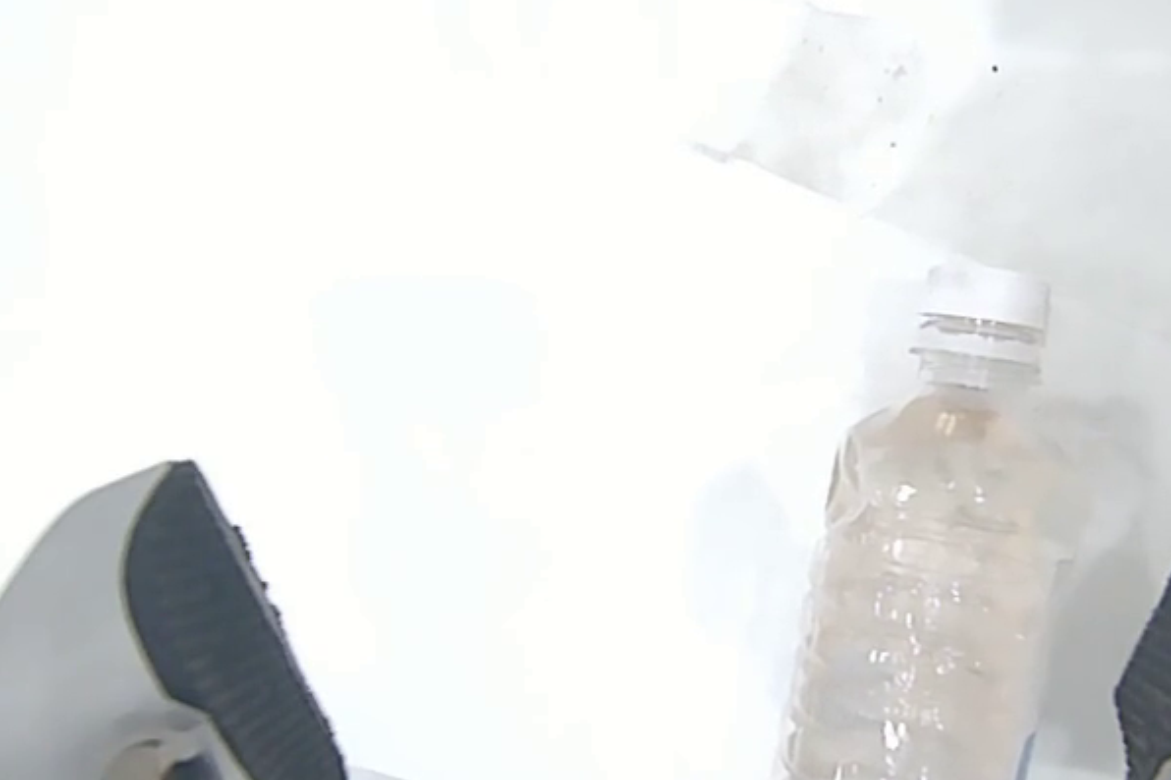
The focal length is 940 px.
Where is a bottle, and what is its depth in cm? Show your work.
Pixel: (916, 692)
Endpoints: (807, 609), (1042, 656)
Apparent span = sqrt((1042 - 807)**2 + (656 - 609)**2) = 240 px
Actual span ~ 5.8 cm
Distance = focal length * actual span / apparent span = 940 * 5.8 / 240 = 22.7 cm
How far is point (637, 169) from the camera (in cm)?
26.7
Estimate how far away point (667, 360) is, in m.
0.275
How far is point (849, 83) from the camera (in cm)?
25.3
